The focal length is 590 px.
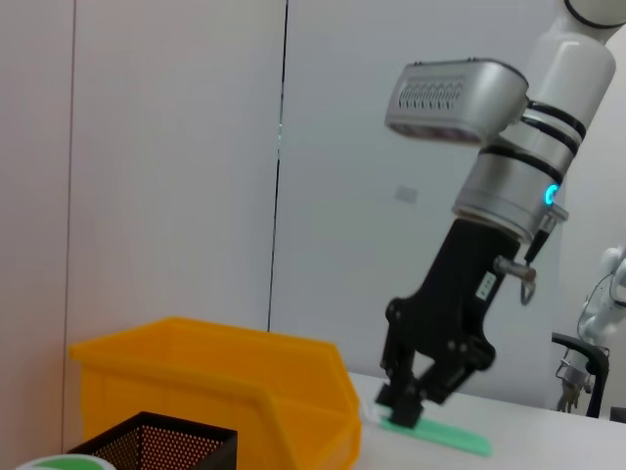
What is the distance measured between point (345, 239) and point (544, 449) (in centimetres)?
37.6

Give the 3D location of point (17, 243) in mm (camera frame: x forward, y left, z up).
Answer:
(488, 234, -5)

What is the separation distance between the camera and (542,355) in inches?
30.90

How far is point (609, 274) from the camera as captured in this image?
1.899 meters

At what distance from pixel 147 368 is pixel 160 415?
3.10 inches

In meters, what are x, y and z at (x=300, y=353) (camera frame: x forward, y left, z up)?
(0.548, 0.005, -0.107)

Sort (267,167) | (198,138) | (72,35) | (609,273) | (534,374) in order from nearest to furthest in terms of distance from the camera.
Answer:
1. (72,35)
2. (198,138)
3. (534,374)
4. (267,167)
5. (609,273)

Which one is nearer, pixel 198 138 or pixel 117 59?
pixel 117 59

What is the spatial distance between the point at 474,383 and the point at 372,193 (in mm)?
296

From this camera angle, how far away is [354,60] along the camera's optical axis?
2.802ft

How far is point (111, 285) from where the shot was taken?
1.944ft

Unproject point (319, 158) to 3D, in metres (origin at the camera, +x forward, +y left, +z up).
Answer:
(0.878, -0.019, 0.117)

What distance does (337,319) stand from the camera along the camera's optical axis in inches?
34.53

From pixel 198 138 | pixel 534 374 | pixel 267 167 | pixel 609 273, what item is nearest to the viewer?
pixel 198 138

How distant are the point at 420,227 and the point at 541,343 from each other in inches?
8.55

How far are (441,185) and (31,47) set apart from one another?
533mm

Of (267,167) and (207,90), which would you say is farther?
(267,167)

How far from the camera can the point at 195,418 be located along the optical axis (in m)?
0.450

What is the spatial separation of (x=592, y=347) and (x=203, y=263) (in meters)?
1.040

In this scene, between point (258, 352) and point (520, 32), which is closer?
point (258, 352)

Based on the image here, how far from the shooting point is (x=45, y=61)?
498mm

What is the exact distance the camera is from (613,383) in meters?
2.389

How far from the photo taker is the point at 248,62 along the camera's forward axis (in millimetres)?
800
